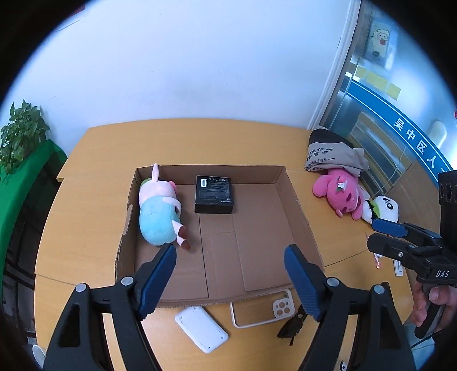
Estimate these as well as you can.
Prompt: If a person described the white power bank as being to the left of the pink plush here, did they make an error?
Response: No

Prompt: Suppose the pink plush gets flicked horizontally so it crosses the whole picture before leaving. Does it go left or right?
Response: Left

